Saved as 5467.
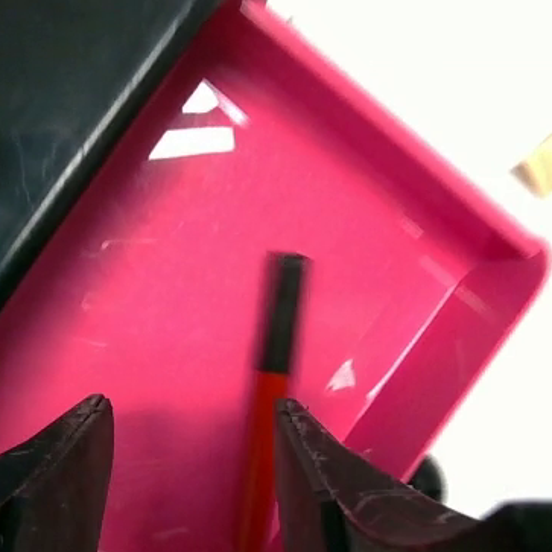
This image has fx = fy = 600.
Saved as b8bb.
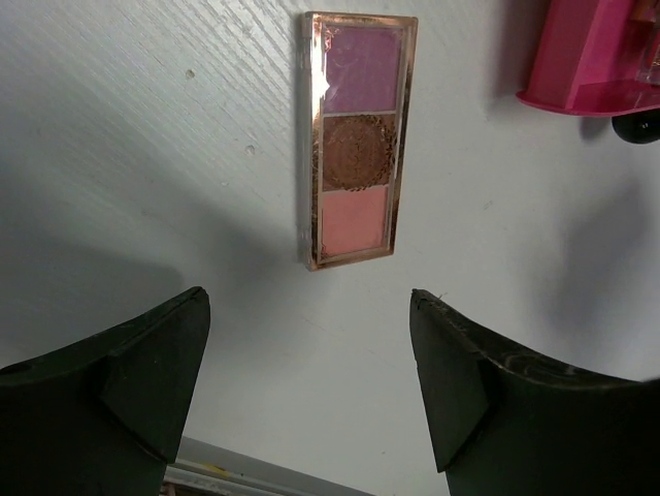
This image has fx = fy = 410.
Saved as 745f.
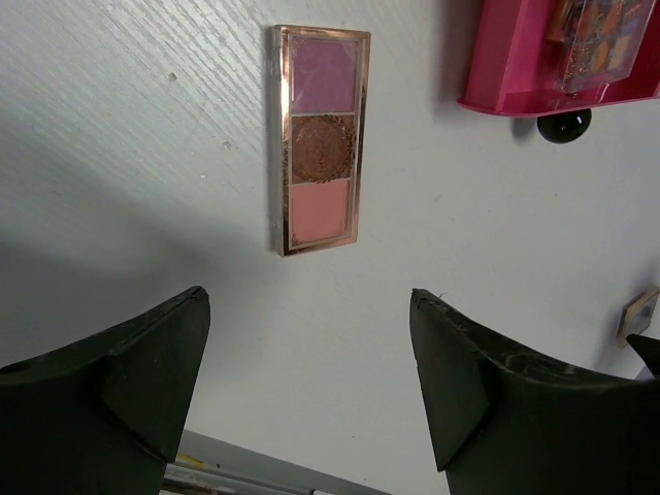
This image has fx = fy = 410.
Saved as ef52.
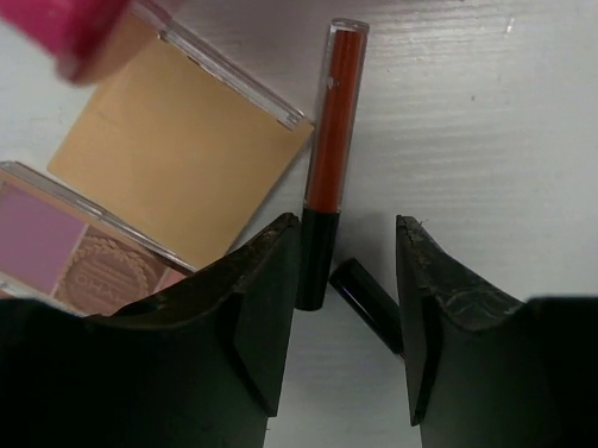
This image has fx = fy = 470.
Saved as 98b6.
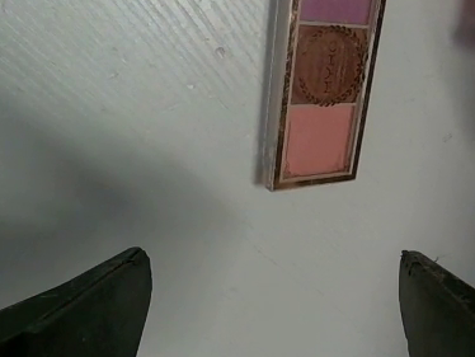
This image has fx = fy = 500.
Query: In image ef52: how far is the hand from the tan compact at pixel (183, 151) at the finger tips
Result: Approx. 6.3 centimetres.
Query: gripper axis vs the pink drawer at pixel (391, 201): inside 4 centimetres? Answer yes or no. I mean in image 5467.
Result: No.
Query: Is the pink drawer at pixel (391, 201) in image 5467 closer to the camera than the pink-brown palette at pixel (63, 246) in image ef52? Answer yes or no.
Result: No.
